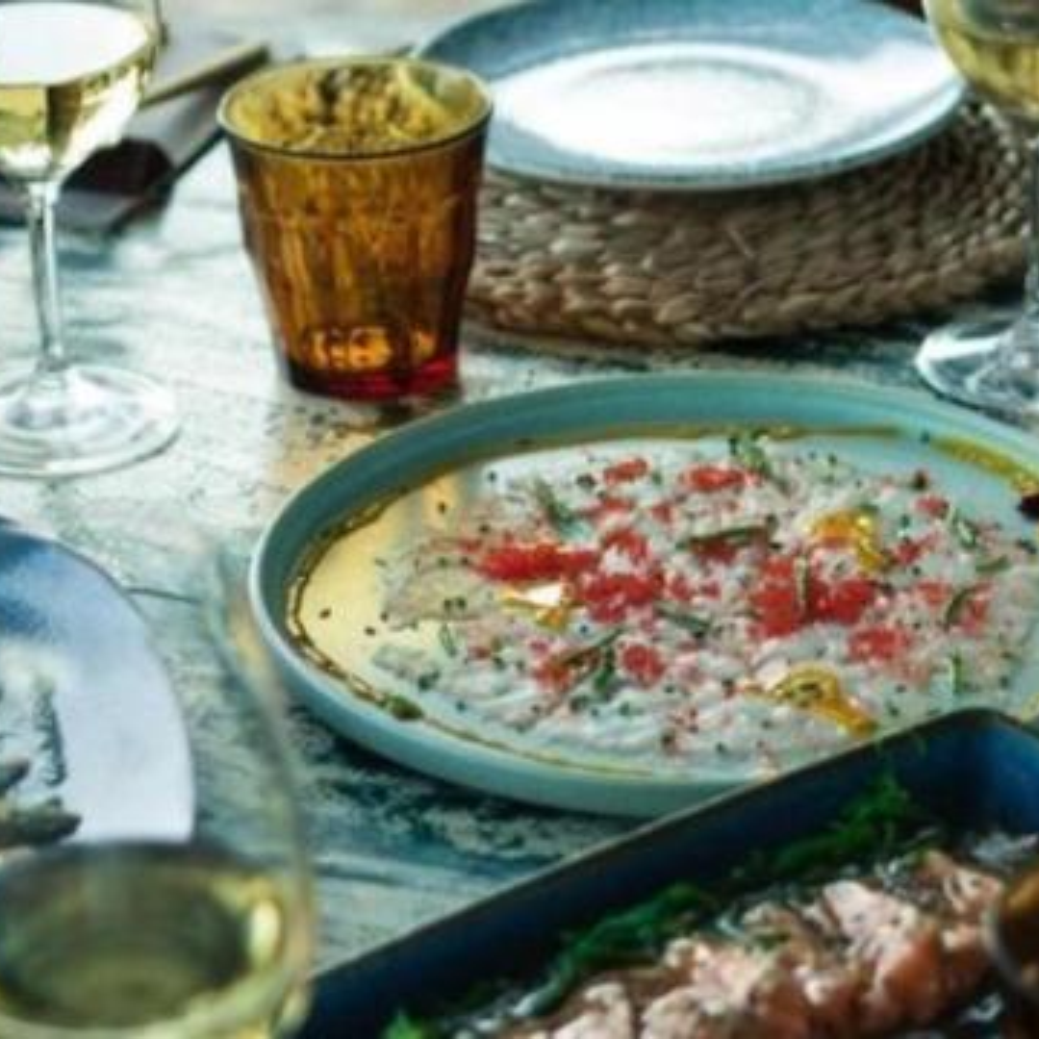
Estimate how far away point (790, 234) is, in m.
1.639
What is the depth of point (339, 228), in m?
1.567
